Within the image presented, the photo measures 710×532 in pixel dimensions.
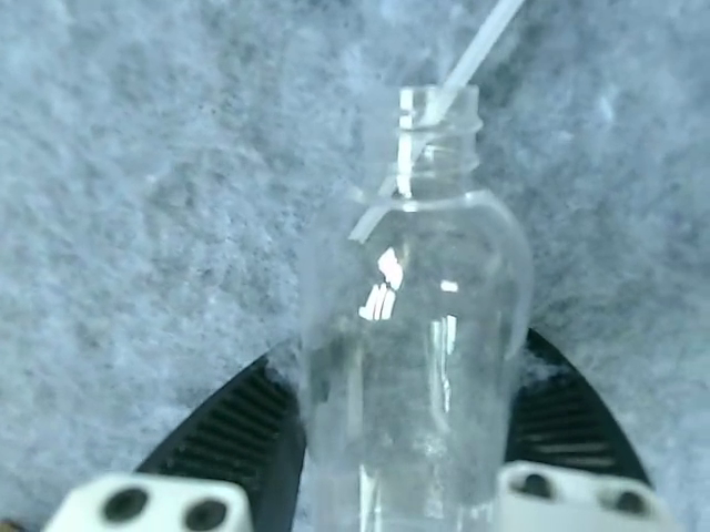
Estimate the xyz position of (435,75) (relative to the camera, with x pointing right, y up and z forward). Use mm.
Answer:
(13, 30, 79)

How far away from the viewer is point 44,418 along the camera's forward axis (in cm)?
10.8

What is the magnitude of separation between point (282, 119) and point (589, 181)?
0.181 ft

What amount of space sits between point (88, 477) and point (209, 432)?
4.7 centimetres

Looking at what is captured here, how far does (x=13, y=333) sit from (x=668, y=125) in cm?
12.6

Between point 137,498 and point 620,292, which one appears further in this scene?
point 620,292

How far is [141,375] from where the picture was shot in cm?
10.4

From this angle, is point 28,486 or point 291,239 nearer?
point 291,239

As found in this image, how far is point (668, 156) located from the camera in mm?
89

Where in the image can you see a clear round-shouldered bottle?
(412,299)

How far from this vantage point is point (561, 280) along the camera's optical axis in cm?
10.1

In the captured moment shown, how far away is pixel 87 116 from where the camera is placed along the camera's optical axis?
78 mm

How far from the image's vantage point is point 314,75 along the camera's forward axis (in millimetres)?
77

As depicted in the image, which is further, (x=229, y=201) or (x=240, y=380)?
(x=240, y=380)

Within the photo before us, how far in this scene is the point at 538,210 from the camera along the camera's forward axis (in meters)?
0.093

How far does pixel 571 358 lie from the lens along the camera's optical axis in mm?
111

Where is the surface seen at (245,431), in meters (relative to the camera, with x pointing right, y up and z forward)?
(-0.021, -0.032, 0.096)
